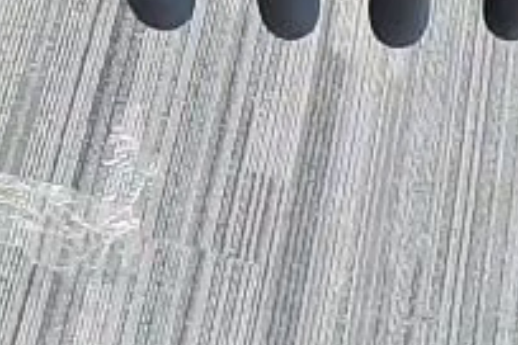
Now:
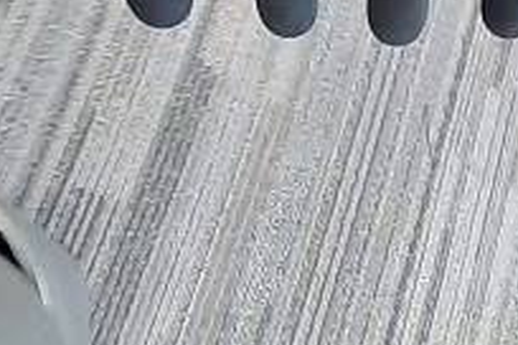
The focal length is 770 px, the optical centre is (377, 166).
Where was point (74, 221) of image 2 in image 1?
[252, 202]
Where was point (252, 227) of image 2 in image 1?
[395, 191]
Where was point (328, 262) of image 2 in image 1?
[462, 217]
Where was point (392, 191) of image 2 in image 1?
[507, 146]
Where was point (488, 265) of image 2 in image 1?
out of view
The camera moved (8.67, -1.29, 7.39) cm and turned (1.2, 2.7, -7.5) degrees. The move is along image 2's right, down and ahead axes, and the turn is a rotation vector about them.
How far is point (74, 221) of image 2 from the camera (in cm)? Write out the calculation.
Match in image 1: (252, 202)
Lens distortion: small
With the camera's turn undone = (252, 202) rotated by (-1.2, -2.7, 7.5) degrees = (210, 199)
Parallax in x = 210 - 74 = 136 px
Pixels from centre = 210 - 377 = -167 px
Depth = (focal length * move right - pixels from centre * move ahead) / parallax = (770 * 8.67 - (-167) * 7.39) / 136 = (6675.9 - (-1234.13)) / 136 = 7910.03 / 136 = 58.2 cm
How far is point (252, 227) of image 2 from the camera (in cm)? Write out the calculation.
Match in image 1: (395, 191)
Lens distortion: small
With the camera's turn undone = (395, 191) rotated by (-1.2, -2.7, 7.5) degrees = (354, 207)
Parallax in x = 354 - 252 = 102 px
Pixels from centre = 354 - 377 = -23 px
Depth = (focal length * move right - pixels from centre * move ahead) / parallax = (770 * 8.67 - (-23) * 7.39) / 102 = (6675.9 - (-169.97)) / 102 = 6845.87 / 102 = 67.1 cm
